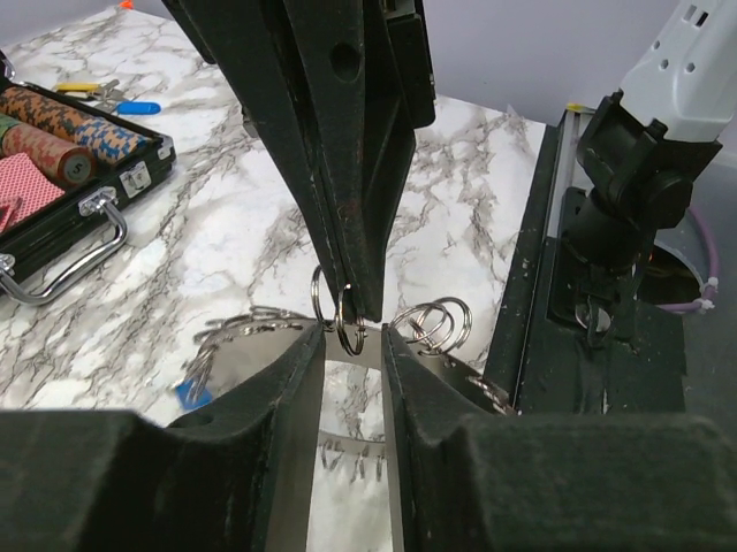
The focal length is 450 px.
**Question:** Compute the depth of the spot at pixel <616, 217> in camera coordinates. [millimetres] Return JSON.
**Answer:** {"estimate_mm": 375}

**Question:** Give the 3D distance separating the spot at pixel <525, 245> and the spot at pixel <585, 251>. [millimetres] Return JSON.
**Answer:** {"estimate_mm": 56}

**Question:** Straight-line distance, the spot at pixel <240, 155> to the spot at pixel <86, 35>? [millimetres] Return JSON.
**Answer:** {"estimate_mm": 383}

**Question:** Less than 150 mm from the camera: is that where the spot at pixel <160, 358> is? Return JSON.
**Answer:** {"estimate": false}

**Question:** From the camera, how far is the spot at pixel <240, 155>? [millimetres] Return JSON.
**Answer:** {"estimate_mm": 491}

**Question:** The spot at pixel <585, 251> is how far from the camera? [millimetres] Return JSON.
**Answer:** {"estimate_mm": 413}

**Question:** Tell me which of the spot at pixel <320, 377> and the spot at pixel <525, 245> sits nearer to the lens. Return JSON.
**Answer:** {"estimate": "spot at pixel <320, 377>"}

